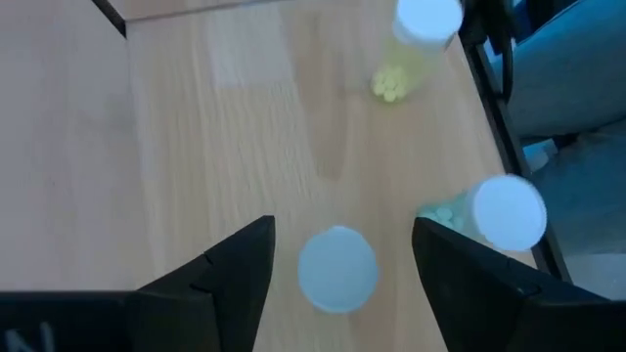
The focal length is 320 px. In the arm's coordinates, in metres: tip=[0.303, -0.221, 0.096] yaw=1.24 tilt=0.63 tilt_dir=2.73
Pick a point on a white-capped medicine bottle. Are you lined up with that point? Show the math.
White-capped medicine bottle: at (337, 271)
Going straight down, the gripper lands at: (345, 233)
Gap right in the image: about -0.003 m
Gap up in the image: about -0.013 m
Image right, in the arm's axes = (cos(yaw), sin(yaw)) = (cos(1.24), sin(1.24)) = (0.325, 0.946)
Image up, in the arm's axes = (-sin(yaw), cos(yaw)) = (-0.946, 0.325)
Move = gap right * image right + gap up * image up = -0.003 * (0.325, 0.946) + (-0.013) * (-0.946, 0.325) = (0.011, -0.007) m
New position = tip + move = (0.303, -0.221) + (0.011, -0.007) = (0.314, -0.228) m
Distance to move = sqrt(0.011^2 + (-0.007)^2) = 0.013 m
Lined up (within 0.02 m)? 0.013 < 0.02, so yes
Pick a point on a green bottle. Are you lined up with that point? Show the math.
Green bottle: at (499, 213)
Going straight down, the gripper lands at: (345, 233)
Gap right in the image: about 0.052 m
Gap up in the image: about 0.006 m
Image right, in the arm's axes = (cos(yaw), sin(yaw)) = (cos(1.24), sin(1.24)) = (0.325, 0.946)
Image up, in the arm's axes = (-sin(yaw), cos(yaw)) = (-0.946, 0.325)
Move = gap right * image right + gap up * image up = 0.052 * (0.325, 0.946) + 0.006 * (-0.946, 0.325) = (0.011, 0.051) m
New position = tip + move = (0.303, -0.221) + (0.011, 0.051) = (0.314, -0.170) m
Distance to move = sqrt(0.011^2 + 0.051^2) = 0.052 m
Lined up (within 0.02 m)? 0.052 >= 0.02, so no
